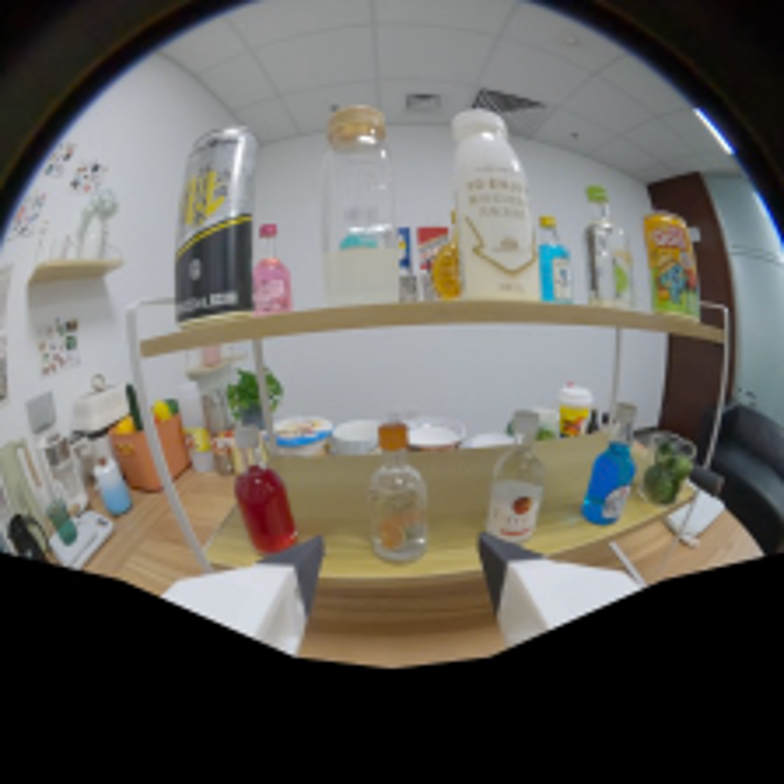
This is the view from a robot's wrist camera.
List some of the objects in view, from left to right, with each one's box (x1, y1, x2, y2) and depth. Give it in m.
- black and silver can: [175, 126, 259, 326], 0.132 m
- green potted plant: [228, 368, 284, 430], 1.298 m
- red liquid bottle: [234, 427, 298, 553], 0.186 m
- pink bottle: [252, 224, 290, 315], 0.253 m
- clear glass bottle: [322, 105, 399, 304], 0.142 m
- white bowl: [329, 420, 382, 455], 0.633 m
- clear glass bottle: [368, 420, 427, 564], 0.177 m
- white bowl: [406, 416, 466, 452], 0.632 m
- clear glass bottle: [430, 210, 462, 301], 0.256 m
- clear glass bottle: [486, 410, 546, 542], 0.184 m
- blue liquid bottle: [539, 217, 574, 304], 0.242 m
- yellow cup: [560, 406, 592, 438], 0.620 m
- blue liquid bottle: [581, 402, 637, 525], 0.183 m
- clear glass bottle: [584, 186, 634, 308], 0.147 m

